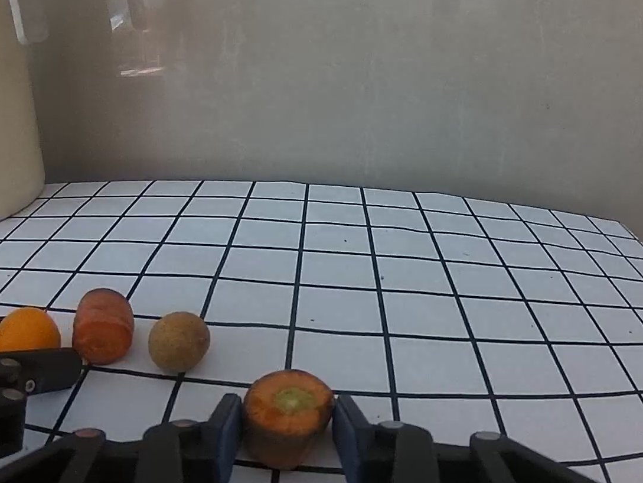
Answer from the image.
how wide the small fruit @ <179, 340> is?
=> 3cm
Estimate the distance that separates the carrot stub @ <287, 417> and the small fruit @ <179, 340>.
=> 7cm
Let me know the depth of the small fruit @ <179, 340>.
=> 18cm
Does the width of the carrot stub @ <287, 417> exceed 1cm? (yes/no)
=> yes
